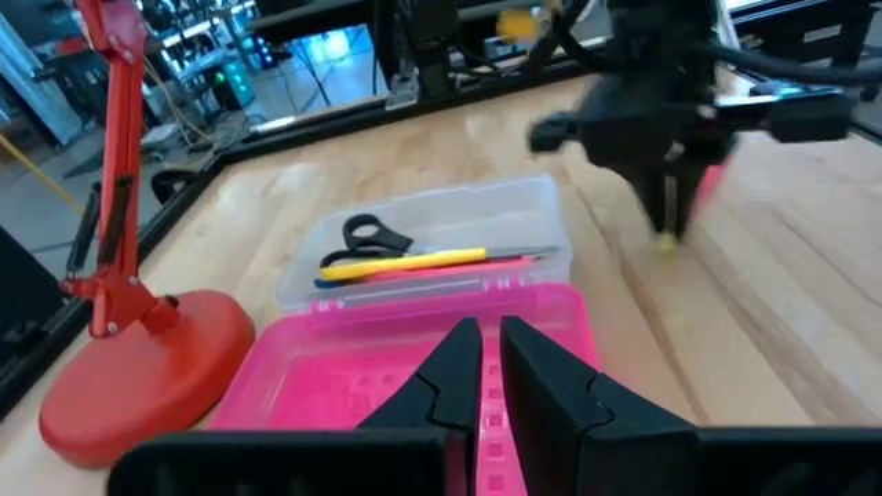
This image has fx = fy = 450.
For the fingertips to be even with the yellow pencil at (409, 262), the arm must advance 22 cm.
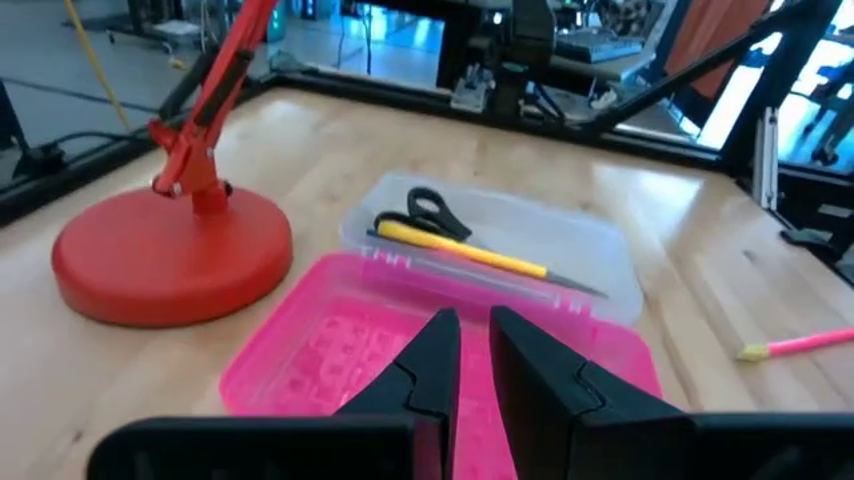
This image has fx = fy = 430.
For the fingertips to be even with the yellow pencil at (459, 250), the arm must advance 22 cm.
